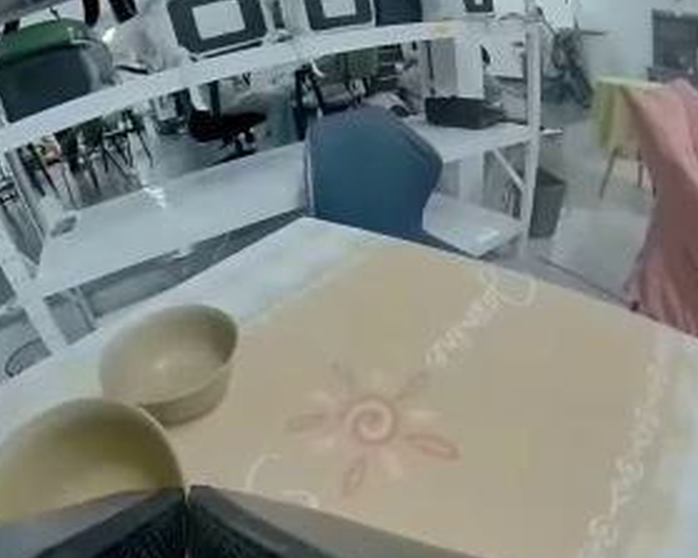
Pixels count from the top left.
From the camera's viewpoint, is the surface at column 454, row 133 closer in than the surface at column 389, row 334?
No.
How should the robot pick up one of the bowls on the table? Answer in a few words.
Pinch its rim gently.
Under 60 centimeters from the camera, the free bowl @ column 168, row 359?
Yes.
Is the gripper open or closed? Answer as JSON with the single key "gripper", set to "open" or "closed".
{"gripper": "closed"}
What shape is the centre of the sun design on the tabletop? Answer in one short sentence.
The centre of the sun is a spiral.
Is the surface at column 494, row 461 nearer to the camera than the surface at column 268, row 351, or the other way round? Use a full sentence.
The surface at column 268, row 351 and the surface at column 494, row 461 differ in depth, and the closer of them is the surface at column 494, row 461.
